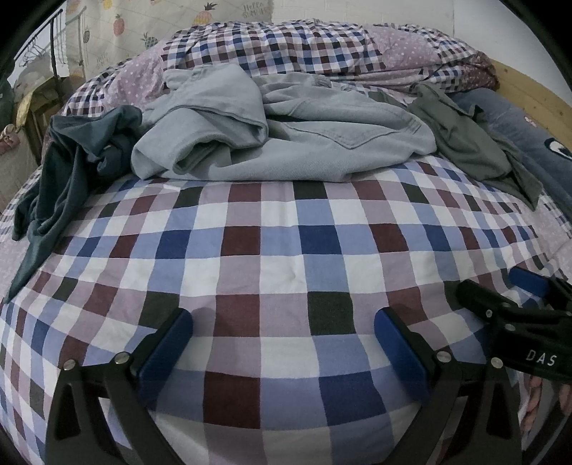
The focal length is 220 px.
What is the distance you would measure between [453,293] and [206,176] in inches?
8.33

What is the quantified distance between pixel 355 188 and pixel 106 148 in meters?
0.27

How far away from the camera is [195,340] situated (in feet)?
0.33

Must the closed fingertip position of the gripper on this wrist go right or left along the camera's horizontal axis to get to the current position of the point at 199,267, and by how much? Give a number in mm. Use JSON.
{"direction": "left", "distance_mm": 49}

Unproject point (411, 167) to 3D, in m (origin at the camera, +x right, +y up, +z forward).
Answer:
(0.139, 0.085, 0.194)

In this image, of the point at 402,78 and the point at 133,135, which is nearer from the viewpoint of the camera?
the point at 133,135

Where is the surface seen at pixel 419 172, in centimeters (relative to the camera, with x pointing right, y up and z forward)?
(14.7, 8.0, 19.1)

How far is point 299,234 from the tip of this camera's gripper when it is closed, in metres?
0.05

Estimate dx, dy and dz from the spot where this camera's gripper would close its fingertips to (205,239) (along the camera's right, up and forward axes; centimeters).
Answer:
(-5.0, 4.1, 1.2)

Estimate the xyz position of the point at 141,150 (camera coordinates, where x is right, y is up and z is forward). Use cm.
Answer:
(-13.8, 9.8, 17.3)

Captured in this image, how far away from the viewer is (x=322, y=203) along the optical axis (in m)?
0.16

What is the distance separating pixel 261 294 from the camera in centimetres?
11.7

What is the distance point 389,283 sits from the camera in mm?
119

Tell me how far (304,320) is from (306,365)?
2.3 cm

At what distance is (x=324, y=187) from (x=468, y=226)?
0.481ft

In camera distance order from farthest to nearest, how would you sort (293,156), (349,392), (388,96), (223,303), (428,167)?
(388,96) > (428,167) > (293,156) > (223,303) > (349,392)

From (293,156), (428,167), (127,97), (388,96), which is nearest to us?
(293,156)

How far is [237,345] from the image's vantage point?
0.10 meters

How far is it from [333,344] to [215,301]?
0.216ft

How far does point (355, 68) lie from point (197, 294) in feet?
2.30

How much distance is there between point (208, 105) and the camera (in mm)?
184

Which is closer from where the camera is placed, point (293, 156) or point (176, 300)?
point (176, 300)

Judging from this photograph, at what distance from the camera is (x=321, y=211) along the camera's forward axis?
0.15m

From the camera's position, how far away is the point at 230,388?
0.285 feet

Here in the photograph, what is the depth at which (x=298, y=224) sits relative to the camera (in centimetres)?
14.7

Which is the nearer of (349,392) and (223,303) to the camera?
(349,392)

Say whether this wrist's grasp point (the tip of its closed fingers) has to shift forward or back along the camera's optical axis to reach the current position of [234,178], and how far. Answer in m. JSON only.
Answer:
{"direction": "forward", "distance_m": 0.045}
